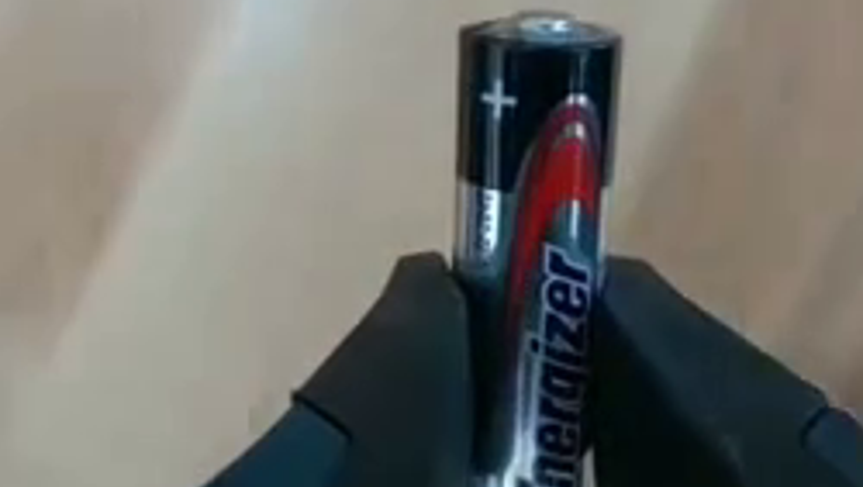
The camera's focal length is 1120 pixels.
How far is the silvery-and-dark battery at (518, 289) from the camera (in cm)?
9.4
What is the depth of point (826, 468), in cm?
6.6
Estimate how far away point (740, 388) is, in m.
0.078
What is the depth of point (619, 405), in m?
0.087
